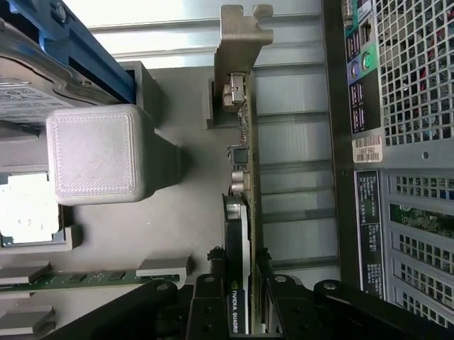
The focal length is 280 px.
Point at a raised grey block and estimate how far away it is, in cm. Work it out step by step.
Position in the image: (93, 152)
Opposite edges: (111, 106), (117, 202)
Size in the image = sqrt((117 - 111)^2 + (202 - 106)^2) = 96 px
Physical size ≈ 2.8 cm
Depth = focal length * physical size / size in the image = 280 * 2.8 / 96 = 8.2 cm
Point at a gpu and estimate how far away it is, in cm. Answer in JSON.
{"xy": [250, 177], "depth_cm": 14.8}
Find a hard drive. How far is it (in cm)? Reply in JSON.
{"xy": [29, 91], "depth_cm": 12.4}
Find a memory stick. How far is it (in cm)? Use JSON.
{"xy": [72, 282], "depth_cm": 20.0}
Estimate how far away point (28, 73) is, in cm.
10.6
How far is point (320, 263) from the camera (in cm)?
22.9
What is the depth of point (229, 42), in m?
0.104
